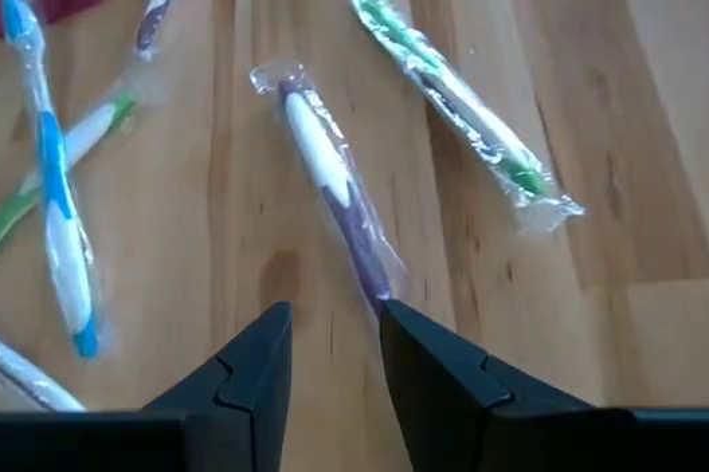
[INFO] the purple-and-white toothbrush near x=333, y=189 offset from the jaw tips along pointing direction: 6.8 cm
